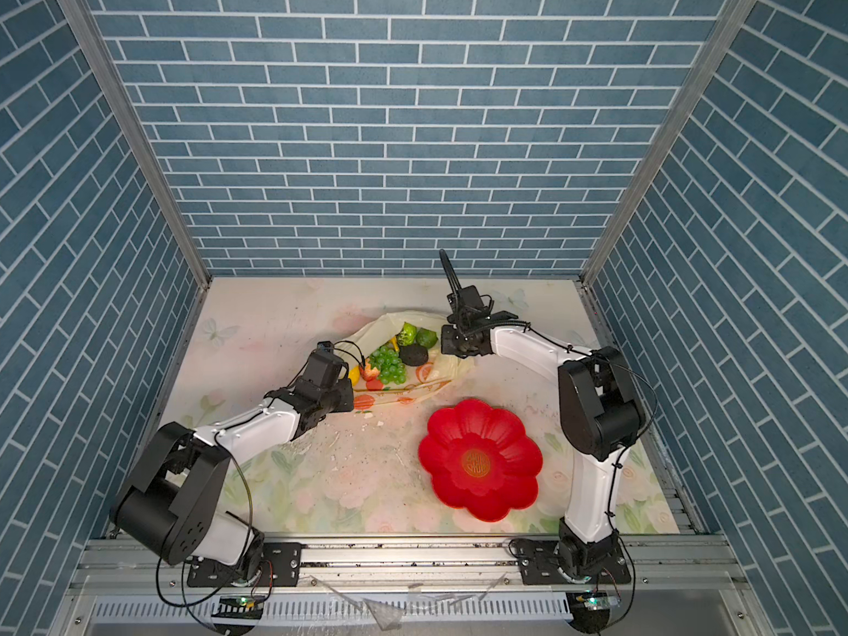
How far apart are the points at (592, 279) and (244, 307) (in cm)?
106.2
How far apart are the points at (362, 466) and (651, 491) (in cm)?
60.7
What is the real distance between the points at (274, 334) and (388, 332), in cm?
33.6
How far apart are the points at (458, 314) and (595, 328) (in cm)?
56.9
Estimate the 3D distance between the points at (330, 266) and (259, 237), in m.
0.224
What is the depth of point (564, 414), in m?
0.564
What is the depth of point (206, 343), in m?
1.082
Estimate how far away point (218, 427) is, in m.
0.519
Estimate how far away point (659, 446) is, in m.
0.958
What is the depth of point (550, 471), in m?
0.866
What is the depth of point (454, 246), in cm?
118.1
